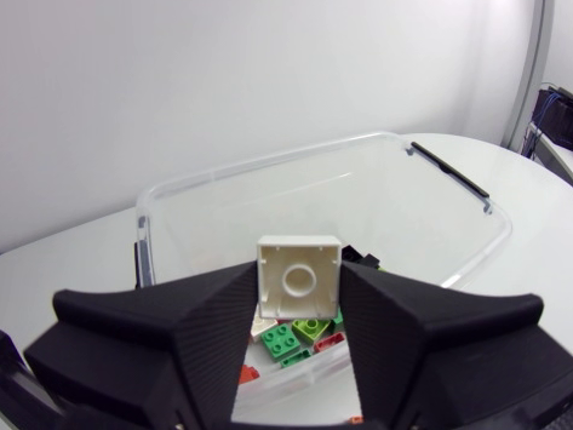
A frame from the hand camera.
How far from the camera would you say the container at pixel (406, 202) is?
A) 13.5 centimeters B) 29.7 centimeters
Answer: B
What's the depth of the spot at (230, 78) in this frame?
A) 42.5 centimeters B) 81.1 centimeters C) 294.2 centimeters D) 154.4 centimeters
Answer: A
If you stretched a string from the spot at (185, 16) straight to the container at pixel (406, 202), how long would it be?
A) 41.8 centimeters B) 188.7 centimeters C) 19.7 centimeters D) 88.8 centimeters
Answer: A
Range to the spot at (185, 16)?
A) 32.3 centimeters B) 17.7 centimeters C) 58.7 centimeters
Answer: A
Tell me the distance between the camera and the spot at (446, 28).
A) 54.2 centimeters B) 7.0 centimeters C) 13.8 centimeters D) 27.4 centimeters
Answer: A
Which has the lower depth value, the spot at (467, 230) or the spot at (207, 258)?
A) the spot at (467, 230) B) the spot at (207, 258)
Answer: A
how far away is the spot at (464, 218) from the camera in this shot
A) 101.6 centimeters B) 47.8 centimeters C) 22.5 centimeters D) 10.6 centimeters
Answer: C
